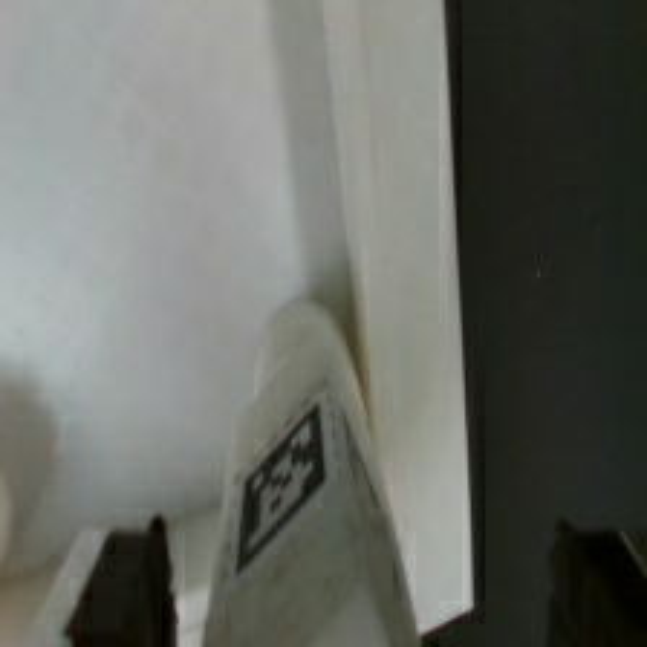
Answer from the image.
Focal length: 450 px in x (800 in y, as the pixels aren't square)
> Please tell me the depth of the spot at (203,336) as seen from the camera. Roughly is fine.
approximately 15 centimeters
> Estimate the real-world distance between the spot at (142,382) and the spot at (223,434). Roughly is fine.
approximately 3 centimeters
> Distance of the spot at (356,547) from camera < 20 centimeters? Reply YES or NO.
YES
